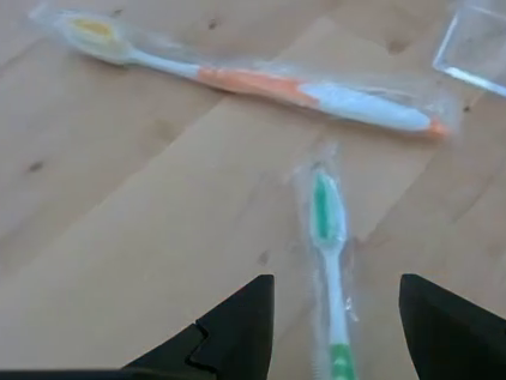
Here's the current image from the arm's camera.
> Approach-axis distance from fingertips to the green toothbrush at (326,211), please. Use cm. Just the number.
5.1
